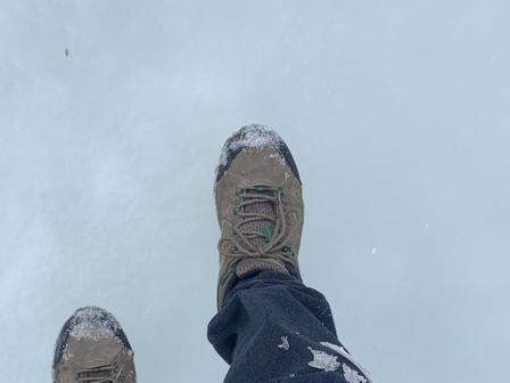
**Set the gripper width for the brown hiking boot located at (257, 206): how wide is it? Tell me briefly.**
Roughly 0.10 m.

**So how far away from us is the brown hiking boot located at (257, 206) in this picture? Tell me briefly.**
I'd estimate 1.35 m.

